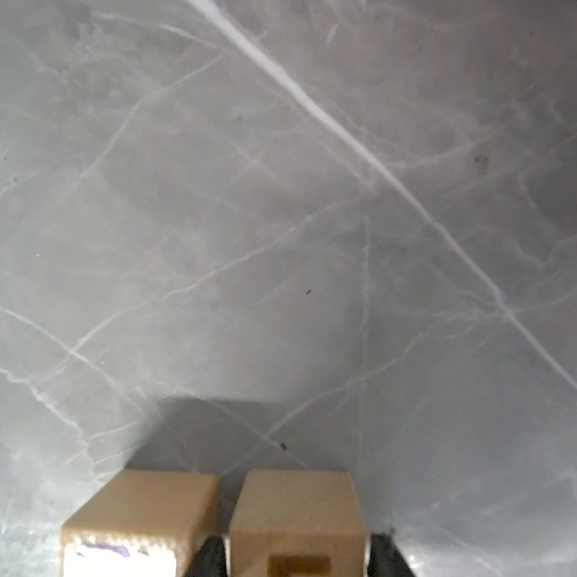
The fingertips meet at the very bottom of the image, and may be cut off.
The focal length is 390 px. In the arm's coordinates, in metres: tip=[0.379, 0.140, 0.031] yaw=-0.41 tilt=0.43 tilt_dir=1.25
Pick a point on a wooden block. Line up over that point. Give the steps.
Wooden block: at (296, 527)
Spot straight below the gripper: (288, 558)
Offset right in the image ≈ 0.002 m
Offset up in the image ≈ 0.012 m
Image right, in the arm's axes = (cos(yaw), sin(yaw)) = (cos(-0.41), sin(-0.41)) = (0.917, -0.399)
Image up, in the arm's axes = (-sin(yaw), cos(yaw)) = (0.399, 0.917)
Move = offset right · image right + offset up · image up = 0.002 · (0.917, -0.399) + 0.012 · (0.399, 0.917) = (0.007, 0.010) m
Target = tip + move = (0.379, 0.140) + (0.007, 0.010) = (0.386, 0.150) m
Distance to move = √(0.007² + 0.010²) = 0.012 m
Lined up before moving (within 0.02 m)? 0.012 < 0.02, so yes
